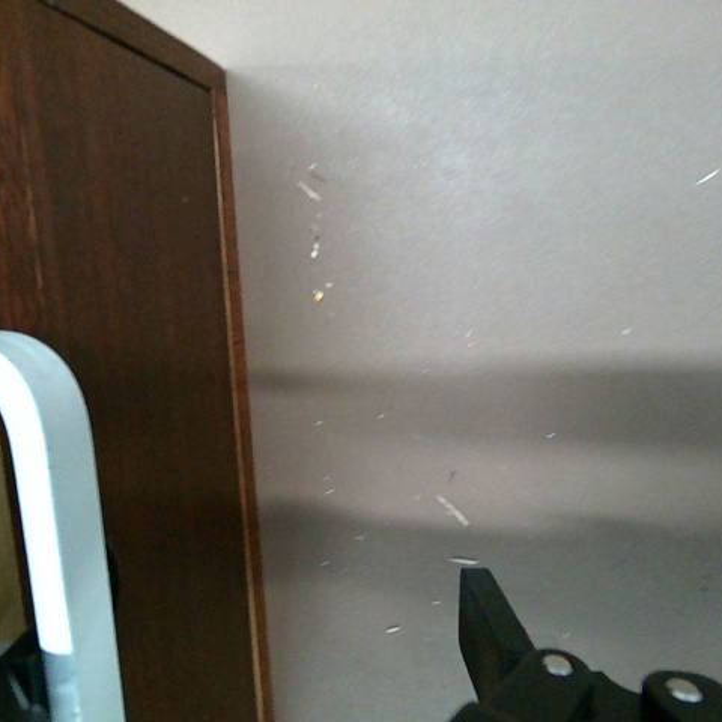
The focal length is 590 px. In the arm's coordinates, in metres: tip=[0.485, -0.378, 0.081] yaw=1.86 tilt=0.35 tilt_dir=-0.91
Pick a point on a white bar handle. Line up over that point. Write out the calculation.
White bar handle: pixel (33, 390)
Where the gripper would land: (371, 470)
Offset right in the picture ≈ -0.023 m
Offset up in the picture ≈ 0.071 m
Picture right, in the arm's axes = (cos(yaw), sin(yaw)) = (cos(1.86), sin(1.86)) = (-0.285, 0.958)
Picture up, in the arm's axes = (-sin(yaw), cos(yaw)) = (-0.958, -0.285)
Move = offset right · picture right + offset up · picture up = -0.023 · (-0.285, 0.958) + 0.071 · (-0.958, -0.285) = (-0.061, -0.042) m
Goal = tip + move = (0.485, -0.378) + (-0.061, -0.042) = (0.424, -0.420) m
Distance to move = √((-0.061)² + (-0.042)²) = 0.074 m
Lined up to begin with (within 0.02 m)? 0.074 ≥ 0.02, so no
